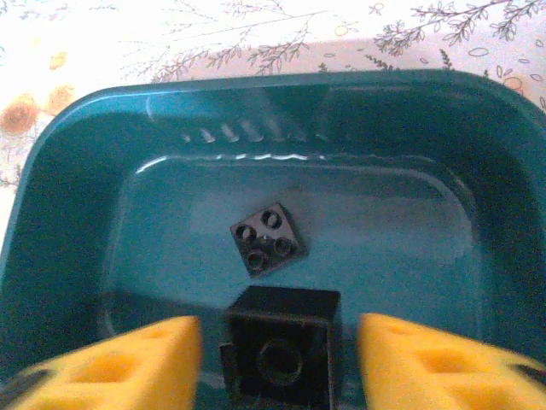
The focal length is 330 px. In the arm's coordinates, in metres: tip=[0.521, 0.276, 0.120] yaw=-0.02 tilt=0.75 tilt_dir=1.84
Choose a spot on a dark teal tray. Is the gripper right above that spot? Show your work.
Dark teal tray: pixel (406, 174)
Where the gripper would land: (283, 330)
Gap right in the image ≈ 0.051 m
Gap up in the image ≈ 0.073 m
Image right, in the arm's axes = (cos(yaw), sin(yaw)) = (cos(-0.02), sin(-0.02)) = (1.000, -0.020)
Image up, in the arm's axes = (-sin(yaw), cos(yaw)) = (0.020, 1.000)
Move = gap right · image right + gap up · image up = 0.051 · (1.000, -0.020) + 0.073 · (0.020, 1.000) = (0.052, 0.072) m
Goal = tip + move = (0.521, 0.276) + (0.052, 0.072) = (0.573, 0.348) m
Length of the move = √(0.052² + 0.072²) = 0.089 m
Lined up (within 0.02 m)? 0.089 ≥ 0.02, so no
